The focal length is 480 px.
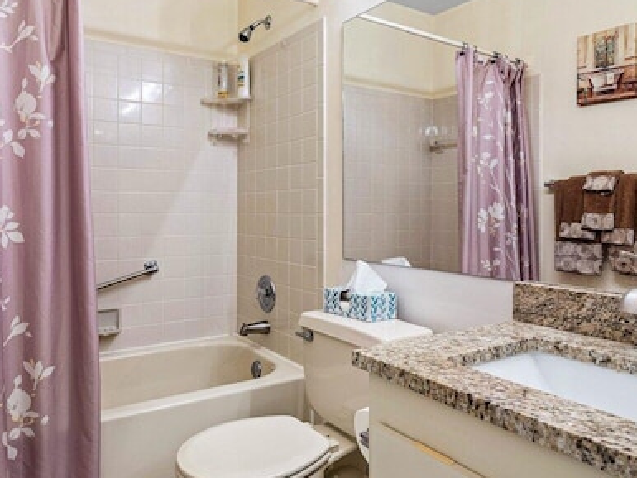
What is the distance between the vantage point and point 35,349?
1.51m

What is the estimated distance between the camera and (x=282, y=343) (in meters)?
2.24

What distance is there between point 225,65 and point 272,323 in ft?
4.37

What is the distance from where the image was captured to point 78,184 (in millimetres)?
1566

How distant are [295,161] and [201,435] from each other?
1.19m

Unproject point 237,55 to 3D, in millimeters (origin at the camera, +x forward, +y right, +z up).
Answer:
(2589, -446, 1008)

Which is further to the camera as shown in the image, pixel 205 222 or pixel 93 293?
pixel 205 222

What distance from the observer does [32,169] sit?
4.95ft

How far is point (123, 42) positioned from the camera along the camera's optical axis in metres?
2.26

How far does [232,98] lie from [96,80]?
0.64m

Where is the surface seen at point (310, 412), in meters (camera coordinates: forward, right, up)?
(2.02, -0.04, -0.72)

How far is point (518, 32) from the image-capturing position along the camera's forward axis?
1.27 m

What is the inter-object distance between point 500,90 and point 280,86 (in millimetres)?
1158

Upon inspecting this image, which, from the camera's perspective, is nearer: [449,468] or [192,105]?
[449,468]

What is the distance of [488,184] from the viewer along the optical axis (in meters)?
1.37

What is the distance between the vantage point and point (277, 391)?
1969 mm

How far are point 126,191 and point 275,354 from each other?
42.0 inches

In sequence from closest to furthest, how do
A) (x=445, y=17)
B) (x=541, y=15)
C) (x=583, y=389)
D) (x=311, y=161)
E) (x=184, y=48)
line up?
(x=583, y=389)
(x=541, y=15)
(x=445, y=17)
(x=311, y=161)
(x=184, y=48)

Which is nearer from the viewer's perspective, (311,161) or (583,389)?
(583,389)

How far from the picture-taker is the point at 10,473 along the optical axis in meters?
1.49

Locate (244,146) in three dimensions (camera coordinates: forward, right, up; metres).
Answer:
(2.56, -0.40, 0.50)

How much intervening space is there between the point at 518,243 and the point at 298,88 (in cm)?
122

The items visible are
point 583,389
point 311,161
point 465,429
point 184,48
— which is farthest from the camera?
point 184,48
